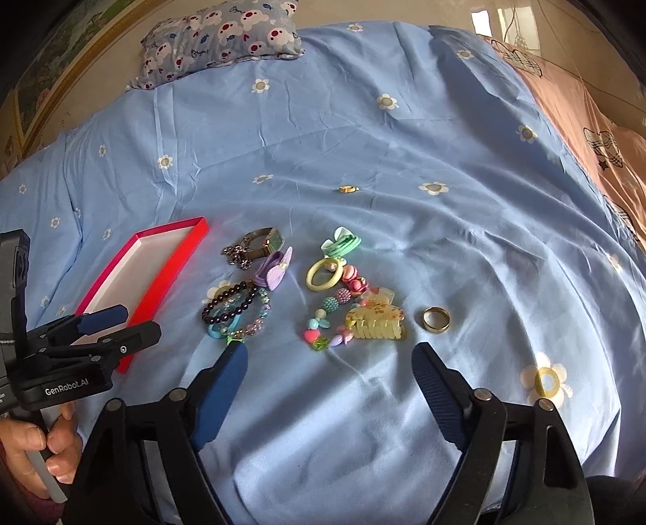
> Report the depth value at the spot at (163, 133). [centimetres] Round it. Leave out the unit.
50
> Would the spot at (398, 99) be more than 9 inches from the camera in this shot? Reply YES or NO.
YES
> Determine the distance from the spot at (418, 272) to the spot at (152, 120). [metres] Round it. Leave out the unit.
0.78
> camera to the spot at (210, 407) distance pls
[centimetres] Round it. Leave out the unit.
7
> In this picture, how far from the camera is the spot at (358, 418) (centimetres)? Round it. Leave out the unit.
14
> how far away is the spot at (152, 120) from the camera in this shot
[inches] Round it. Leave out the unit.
19
